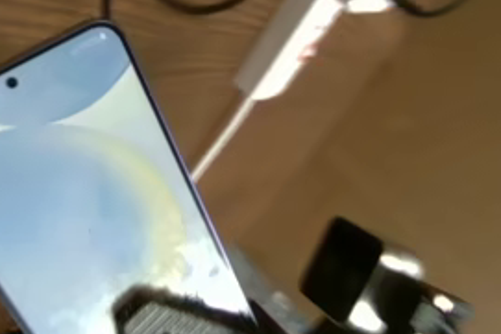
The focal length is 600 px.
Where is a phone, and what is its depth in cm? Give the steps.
Position in the image: (41, 154)
Edge pixels: (2, 293), (197, 195)
Apparent span = √((197 - 2)² + (293 - 195)²) = 218 px
Real span ≈ 7.2 cm
Distance from the camera = focal length × real span / apparent span = 600 × 7.2 / 218 = 19.8 cm
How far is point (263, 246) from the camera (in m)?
0.961
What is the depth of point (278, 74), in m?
0.485
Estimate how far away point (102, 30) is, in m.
0.179
